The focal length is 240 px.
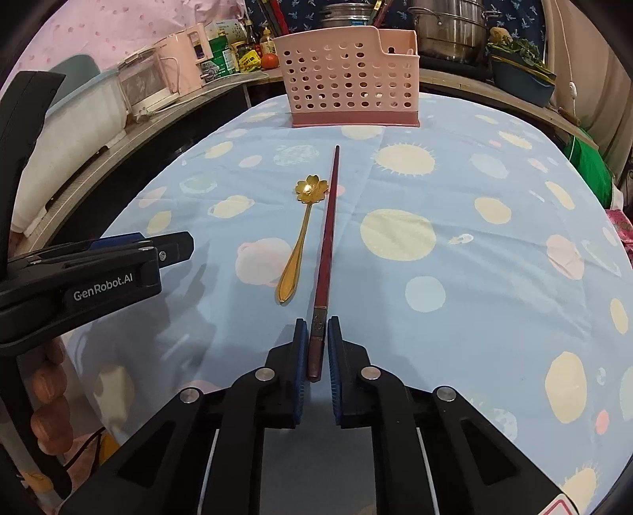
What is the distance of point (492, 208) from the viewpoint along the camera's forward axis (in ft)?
0.539

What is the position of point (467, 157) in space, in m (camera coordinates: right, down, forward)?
(0.164, -0.120, 0.214)

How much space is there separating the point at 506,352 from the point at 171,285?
0.228 meters

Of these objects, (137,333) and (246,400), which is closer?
(246,400)

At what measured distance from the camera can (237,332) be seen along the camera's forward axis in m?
0.134

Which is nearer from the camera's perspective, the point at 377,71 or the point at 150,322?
the point at 150,322

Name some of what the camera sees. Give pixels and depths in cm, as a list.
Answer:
- dark red chopstick [326,237]: 16.8 cm
- blue planet-print tablecloth [454,197]: 17.8 cm
- gold spoon [300,237]: 17.4 cm
- pink perforated utensil basket [348,79]: 24.3 cm

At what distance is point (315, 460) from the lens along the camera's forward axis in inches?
3.40

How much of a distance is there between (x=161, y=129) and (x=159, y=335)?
1.461 feet

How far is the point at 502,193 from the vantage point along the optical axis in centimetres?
17.3

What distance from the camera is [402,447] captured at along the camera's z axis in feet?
0.150

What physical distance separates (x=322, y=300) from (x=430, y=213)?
4.25 inches

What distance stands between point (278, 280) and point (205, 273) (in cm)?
5.9

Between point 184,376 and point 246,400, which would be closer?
point 246,400

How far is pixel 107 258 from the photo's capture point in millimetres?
63

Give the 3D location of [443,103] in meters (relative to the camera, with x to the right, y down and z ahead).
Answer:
(0.245, -0.317, 0.356)

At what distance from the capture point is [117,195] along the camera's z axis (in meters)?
0.514

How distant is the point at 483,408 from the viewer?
0.085 m
